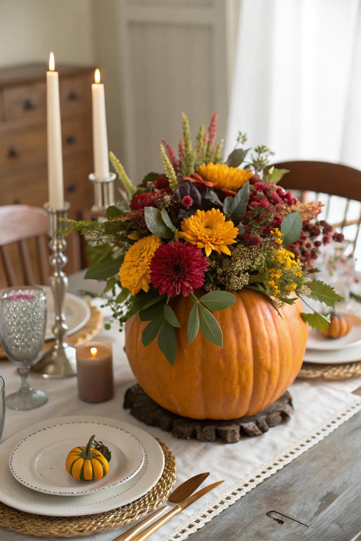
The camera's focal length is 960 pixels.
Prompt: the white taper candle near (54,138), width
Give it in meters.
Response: 0.02 m

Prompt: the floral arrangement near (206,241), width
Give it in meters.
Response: 0.34 m

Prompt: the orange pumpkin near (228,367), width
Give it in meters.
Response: 0.25 m

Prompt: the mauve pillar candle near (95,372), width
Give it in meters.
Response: 0.05 m

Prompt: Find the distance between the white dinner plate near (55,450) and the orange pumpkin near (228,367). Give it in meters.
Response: 0.27 m

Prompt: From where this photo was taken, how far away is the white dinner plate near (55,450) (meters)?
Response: 1.32 m

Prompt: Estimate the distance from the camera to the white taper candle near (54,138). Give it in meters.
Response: 1.53 m

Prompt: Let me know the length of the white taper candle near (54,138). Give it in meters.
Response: 0.25 m

